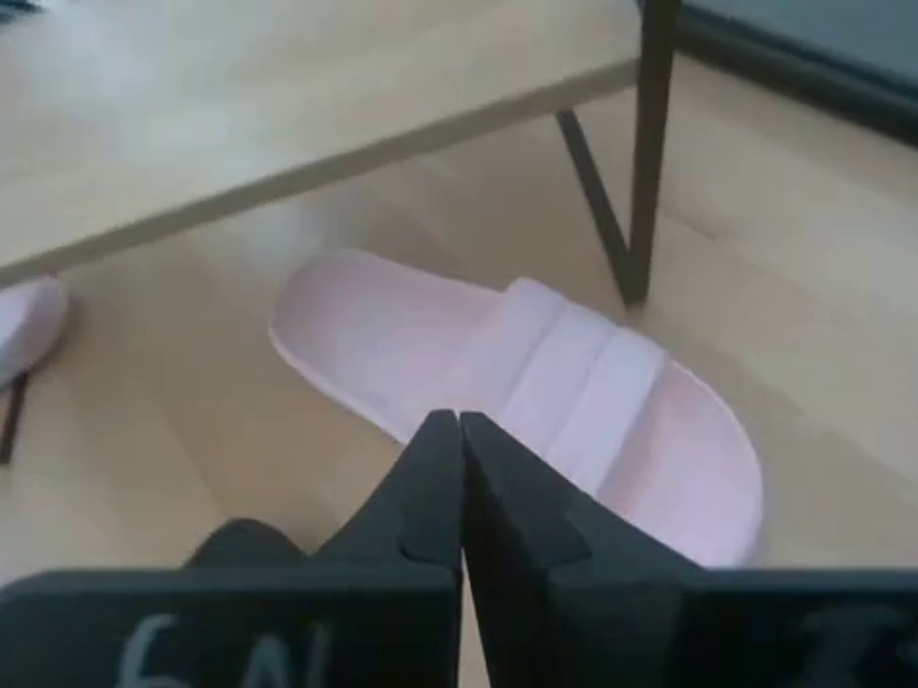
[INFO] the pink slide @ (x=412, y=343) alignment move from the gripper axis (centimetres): 0.9 left, 5.5 down
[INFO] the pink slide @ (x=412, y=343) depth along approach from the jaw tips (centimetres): 20.5
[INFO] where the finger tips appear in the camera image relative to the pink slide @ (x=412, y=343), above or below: below
